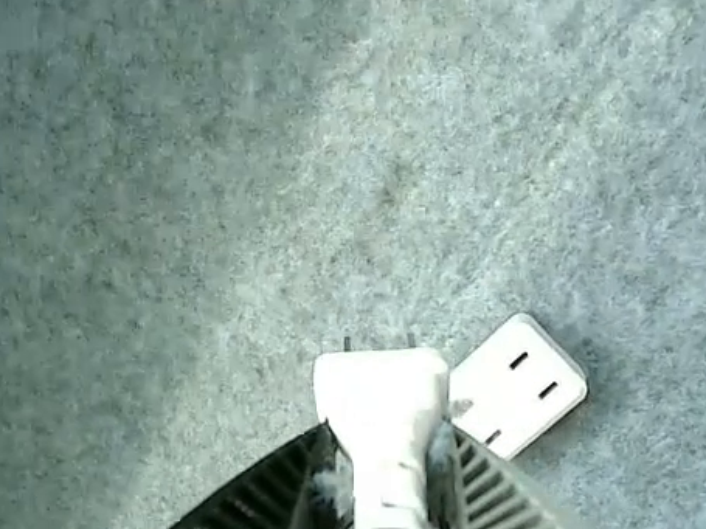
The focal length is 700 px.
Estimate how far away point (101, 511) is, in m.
0.271
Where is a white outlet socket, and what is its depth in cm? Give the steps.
Position in the image: (522, 382)
Edges: (476, 349), (548, 429)
Size in the image = sqrt((548 - 476)^2 + (429 - 349)^2) = 108 px
Real size: about 3.1 cm
Depth = focal length * real size / size in the image = 700 * 3.1 / 108 = 20.1 cm
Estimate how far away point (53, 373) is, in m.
0.253
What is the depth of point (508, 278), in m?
0.212
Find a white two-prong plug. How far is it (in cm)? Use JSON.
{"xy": [382, 416], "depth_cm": 12.4}
